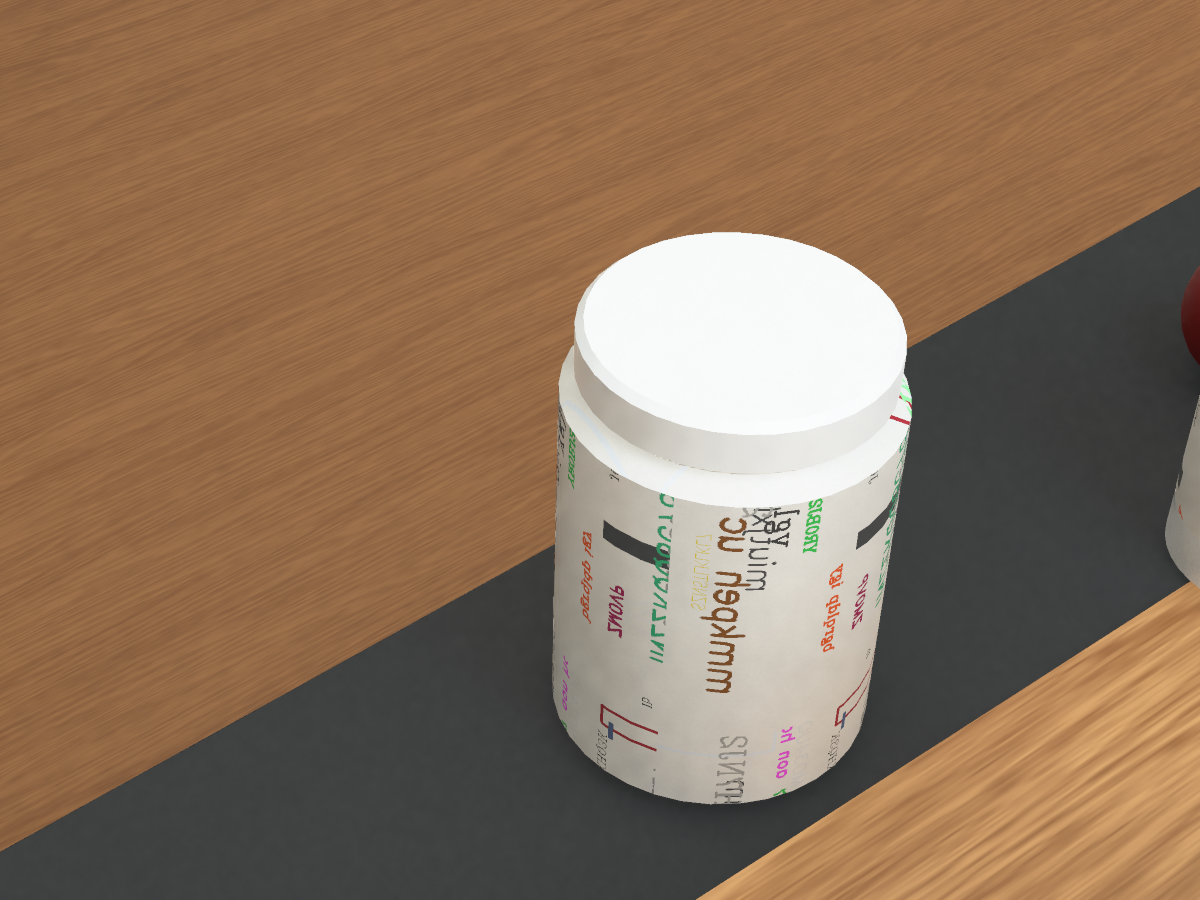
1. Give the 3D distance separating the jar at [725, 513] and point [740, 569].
About 17 millimetres
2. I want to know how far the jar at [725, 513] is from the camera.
About 481 millimetres
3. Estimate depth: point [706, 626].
About 504 millimetres
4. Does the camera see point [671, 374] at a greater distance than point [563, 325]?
No
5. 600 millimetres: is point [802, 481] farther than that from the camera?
No
